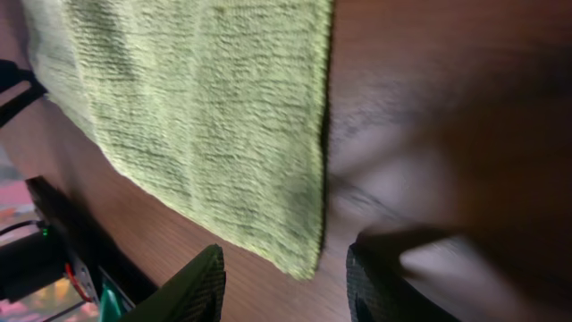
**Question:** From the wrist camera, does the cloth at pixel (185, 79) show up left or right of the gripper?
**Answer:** Left.

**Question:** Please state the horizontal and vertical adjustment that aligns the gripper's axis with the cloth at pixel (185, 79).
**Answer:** Left by 40 millimeters, up by 52 millimeters.

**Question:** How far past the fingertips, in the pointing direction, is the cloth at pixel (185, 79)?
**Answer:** 50 millimeters.

